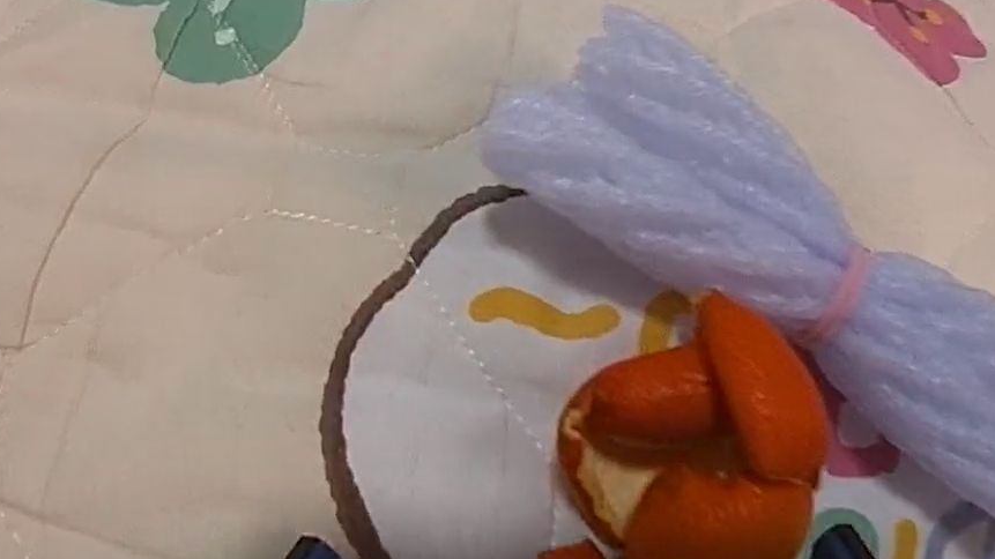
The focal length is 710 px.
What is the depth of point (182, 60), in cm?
13.7
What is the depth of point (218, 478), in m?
0.114
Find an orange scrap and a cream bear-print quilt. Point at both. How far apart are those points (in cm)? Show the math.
Orange scrap: at (692, 449), depth ~ 11.8 cm
Cream bear-print quilt: at (96, 6), depth ~ 13.4 cm
Offset in the image plane ~ 17.6 cm
Depth offset = 13.4 - 11.8 = 1.6 cm
Distance = sqrt(offset in the image plane**2 + depth offset**2) = sqrt(17.6**2 + 1.6**2) = 17.7 cm
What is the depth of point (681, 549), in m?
0.111
